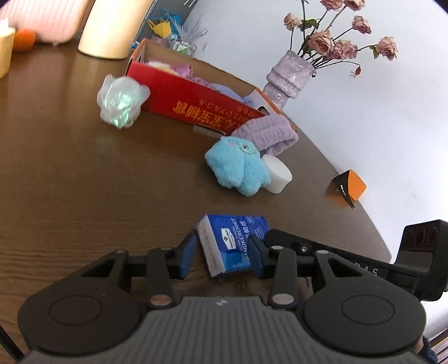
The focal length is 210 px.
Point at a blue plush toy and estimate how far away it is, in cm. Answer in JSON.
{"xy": [235, 162], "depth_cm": 24.7}
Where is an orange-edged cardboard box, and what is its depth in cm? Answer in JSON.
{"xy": [184, 100], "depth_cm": 28.0}
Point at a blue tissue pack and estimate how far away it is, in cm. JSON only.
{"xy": [223, 235], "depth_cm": 16.6}
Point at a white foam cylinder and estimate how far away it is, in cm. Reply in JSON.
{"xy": [280, 173], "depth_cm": 29.8}
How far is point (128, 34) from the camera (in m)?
0.338
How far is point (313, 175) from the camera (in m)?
0.485
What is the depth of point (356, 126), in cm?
62.4
